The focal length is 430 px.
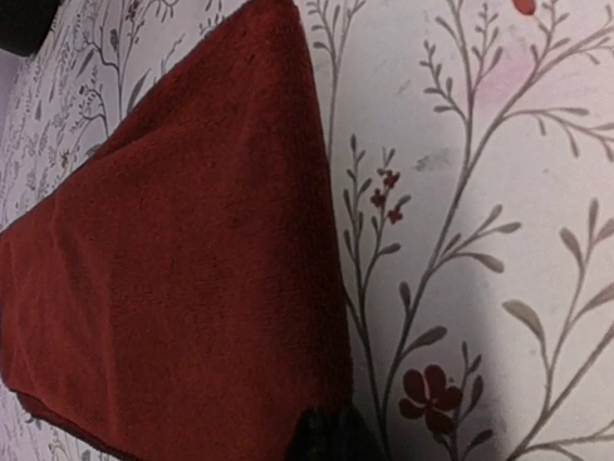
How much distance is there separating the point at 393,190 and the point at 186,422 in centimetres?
9.5

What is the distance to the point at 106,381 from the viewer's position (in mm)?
153

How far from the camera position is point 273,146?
10.9 cm

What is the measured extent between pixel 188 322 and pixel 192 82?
7.7 cm

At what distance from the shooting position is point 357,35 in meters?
0.109

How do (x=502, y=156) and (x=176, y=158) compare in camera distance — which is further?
(x=176, y=158)

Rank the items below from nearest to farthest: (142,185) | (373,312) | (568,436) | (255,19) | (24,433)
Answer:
1. (568,436)
2. (373,312)
3. (255,19)
4. (142,185)
5. (24,433)

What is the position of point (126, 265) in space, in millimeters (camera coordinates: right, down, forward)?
(-67, 13, 148)

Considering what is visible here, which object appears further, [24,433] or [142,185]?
[24,433]

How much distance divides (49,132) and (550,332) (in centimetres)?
34.5

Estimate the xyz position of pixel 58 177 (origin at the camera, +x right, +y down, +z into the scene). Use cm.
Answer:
(-16.9, -3.4, 25.7)

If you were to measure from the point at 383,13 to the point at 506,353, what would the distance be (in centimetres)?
9.0

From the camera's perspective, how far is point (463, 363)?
82mm

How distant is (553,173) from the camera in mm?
74

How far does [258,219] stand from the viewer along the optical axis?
110mm

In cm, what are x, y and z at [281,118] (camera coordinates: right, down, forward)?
(-0.7, -2.9, 10.9)

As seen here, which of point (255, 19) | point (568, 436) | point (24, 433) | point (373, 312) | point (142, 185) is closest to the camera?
point (568, 436)

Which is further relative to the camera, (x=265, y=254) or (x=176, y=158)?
(x=176, y=158)

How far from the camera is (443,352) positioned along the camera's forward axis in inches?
3.36

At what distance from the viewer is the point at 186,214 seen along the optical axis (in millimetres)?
129

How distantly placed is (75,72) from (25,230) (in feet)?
0.395

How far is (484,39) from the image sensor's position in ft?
0.281
